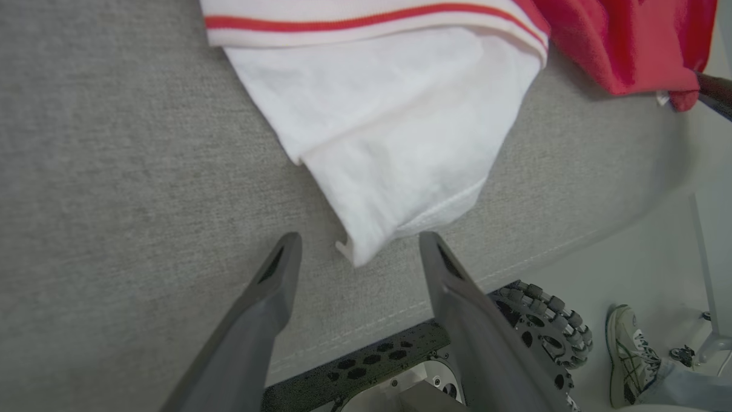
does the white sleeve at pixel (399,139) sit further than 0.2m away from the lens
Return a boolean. False
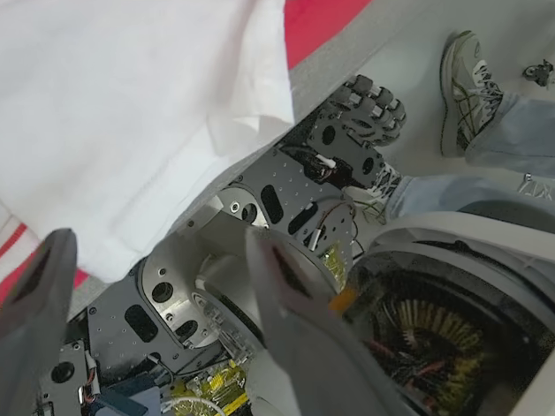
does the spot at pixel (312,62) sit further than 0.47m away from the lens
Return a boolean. False
